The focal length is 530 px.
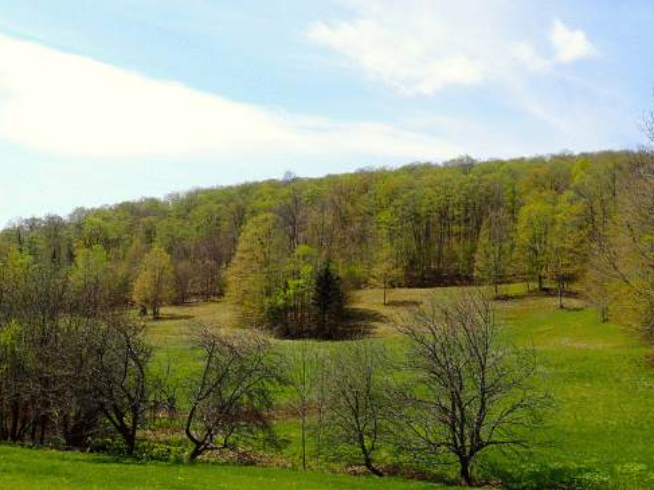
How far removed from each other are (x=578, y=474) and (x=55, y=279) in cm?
3528

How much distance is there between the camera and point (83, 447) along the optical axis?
30.8 metres

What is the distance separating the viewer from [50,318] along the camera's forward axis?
1304 inches

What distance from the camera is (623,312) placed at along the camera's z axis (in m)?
46.3

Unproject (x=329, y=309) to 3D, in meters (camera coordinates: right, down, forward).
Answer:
(0.41, 9.21, 72.90)

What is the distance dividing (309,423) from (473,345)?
12.5 meters

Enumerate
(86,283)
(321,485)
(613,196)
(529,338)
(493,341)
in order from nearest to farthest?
(321,485), (493,341), (86,283), (529,338), (613,196)

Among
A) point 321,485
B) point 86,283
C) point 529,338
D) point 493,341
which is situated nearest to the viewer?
point 321,485

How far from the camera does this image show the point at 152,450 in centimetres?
2904

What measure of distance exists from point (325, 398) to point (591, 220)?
59.8 metres

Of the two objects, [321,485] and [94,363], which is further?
[94,363]

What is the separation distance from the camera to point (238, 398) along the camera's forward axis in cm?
2823

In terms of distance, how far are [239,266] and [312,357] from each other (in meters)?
42.7

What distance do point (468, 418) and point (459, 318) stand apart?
15.4 feet

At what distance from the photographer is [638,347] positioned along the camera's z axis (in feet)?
155

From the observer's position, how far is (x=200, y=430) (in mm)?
28809

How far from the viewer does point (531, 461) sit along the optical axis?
2681 centimetres

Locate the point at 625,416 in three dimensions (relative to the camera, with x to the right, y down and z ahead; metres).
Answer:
(19.69, 11.43, 33.67)

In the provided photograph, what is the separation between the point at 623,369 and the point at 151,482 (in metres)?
38.1

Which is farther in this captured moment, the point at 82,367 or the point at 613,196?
the point at 613,196

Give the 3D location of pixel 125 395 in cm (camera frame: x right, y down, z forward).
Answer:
(-1072, 811, 2793)

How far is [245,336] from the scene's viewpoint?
104 feet

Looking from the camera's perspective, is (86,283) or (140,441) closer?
(140,441)
